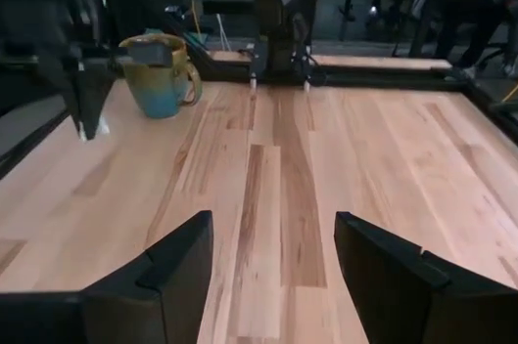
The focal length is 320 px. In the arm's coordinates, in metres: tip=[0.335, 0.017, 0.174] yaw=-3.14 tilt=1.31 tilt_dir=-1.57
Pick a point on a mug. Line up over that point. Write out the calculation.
Mug: at (159, 75)
Going straight down, the gripper lands: below the image
Offset right in the image: about -0.141 m
Offset up in the image: about 0.371 m
Image right, in the arm's axes = (cos(yaw), sin(yaw)) = (cos(-3.14), sin(-3.14)) = (-1.000, -0.002)
Image up, in the arm's axes = (-sin(yaw), cos(yaw)) = (0.002, -1.000)
Move = offset right * image right + offset up * image up = -0.141 * (-1.000, -0.002) + 0.371 * (0.002, -1.000) = (0.142, -0.371) m
Goal = tip + move = (0.335, 0.017) + (0.142, -0.371) = (0.477, -0.354) m
Length of the move = sqrt(0.142^2 + (-0.371)^2) = 0.397 m
Lined up already (within 0.02 m)? 0.397 >= 0.02, so no
